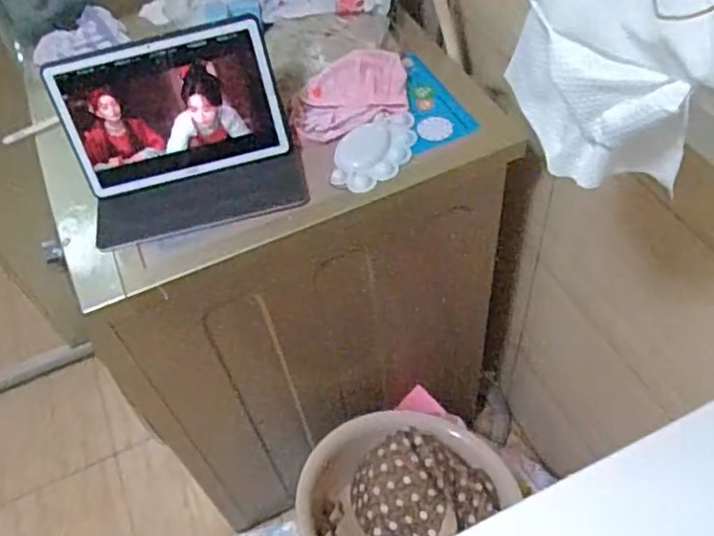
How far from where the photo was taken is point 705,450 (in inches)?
23.90

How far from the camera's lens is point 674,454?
1.993 ft

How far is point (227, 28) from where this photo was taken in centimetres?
76.7

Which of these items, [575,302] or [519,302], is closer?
[575,302]

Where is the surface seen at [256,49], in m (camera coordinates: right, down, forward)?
(-0.120, -0.261, 0.786)

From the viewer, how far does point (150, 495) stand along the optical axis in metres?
1.485

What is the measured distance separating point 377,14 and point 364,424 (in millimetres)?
653

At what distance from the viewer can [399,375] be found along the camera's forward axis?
3.877ft

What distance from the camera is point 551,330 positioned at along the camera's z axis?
1.160 metres

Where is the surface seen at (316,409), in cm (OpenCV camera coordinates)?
(-7.1, 24.8, 115.7)

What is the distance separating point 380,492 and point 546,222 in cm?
48.7

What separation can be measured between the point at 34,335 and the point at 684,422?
1678 mm

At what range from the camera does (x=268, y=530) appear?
4.567 ft

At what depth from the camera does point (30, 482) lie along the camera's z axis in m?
1.567

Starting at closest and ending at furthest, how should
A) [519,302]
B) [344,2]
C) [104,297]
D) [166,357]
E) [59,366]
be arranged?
1. [104,297]
2. [166,357]
3. [344,2]
4. [519,302]
5. [59,366]

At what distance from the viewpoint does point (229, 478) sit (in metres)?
1.224

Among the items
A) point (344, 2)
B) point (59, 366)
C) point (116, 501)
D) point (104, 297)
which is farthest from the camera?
point (59, 366)

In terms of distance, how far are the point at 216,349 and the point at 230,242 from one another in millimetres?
176

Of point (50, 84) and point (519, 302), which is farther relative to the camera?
point (519, 302)

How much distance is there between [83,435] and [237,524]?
1.569 ft

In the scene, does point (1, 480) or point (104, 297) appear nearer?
point (104, 297)

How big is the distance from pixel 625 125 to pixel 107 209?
0.661 m

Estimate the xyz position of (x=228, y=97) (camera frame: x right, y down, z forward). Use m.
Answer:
(-0.158, -0.210, 0.810)
